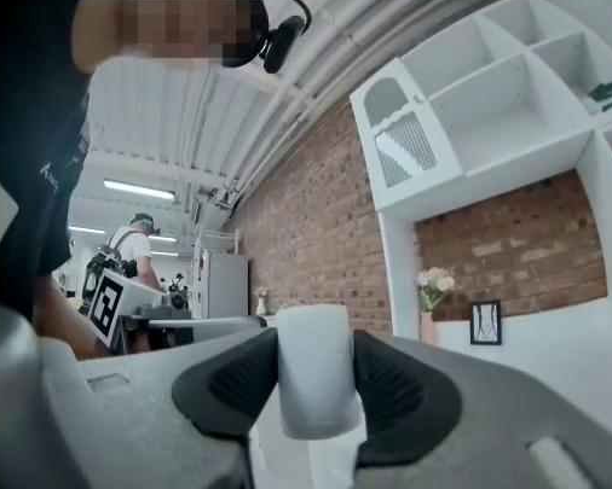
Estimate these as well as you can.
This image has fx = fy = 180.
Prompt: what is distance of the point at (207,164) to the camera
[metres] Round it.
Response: roughly 2.6 metres

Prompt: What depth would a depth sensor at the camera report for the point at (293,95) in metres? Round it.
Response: roughly 1.4 metres

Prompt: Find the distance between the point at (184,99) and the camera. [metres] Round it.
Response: roughly 1.5 metres

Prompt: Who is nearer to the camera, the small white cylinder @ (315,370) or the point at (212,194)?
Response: the small white cylinder @ (315,370)

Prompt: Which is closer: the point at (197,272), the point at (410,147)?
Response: the point at (410,147)

